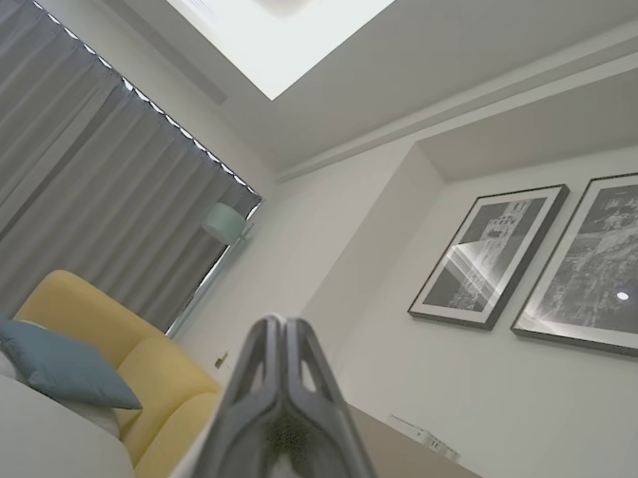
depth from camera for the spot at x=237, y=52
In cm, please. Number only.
312.2

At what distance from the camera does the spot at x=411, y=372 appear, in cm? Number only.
171.0

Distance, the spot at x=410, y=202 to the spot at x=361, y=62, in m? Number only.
0.856

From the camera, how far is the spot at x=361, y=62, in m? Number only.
2.668

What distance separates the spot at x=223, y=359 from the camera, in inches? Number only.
93.7

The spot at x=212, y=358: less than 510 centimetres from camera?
Yes.

